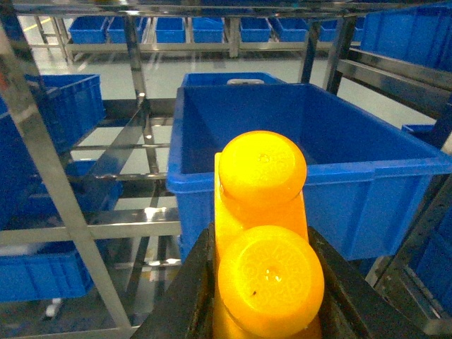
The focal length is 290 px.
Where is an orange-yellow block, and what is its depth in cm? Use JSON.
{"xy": [269, 289], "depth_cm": 6.4}
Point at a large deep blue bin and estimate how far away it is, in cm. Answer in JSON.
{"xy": [371, 171], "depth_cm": 32.9}
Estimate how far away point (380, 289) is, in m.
0.864
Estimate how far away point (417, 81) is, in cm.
73.7
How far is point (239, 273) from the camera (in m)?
0.066
